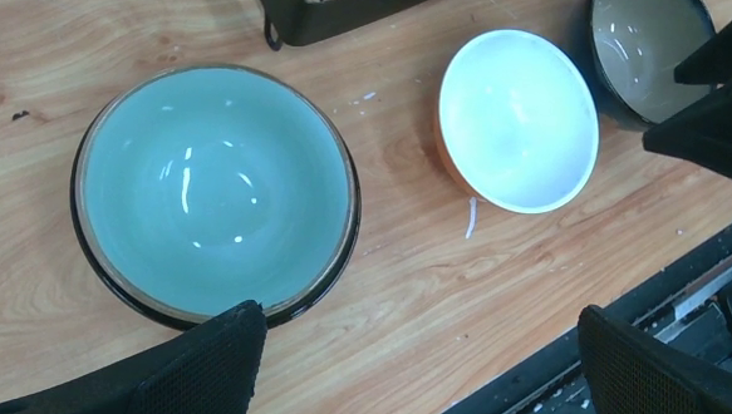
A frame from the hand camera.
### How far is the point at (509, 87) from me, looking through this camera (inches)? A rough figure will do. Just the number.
15

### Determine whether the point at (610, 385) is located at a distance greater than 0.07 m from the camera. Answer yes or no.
Yes

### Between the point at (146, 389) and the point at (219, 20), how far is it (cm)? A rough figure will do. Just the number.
30

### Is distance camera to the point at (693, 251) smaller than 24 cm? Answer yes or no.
No

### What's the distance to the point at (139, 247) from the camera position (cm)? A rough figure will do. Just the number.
26

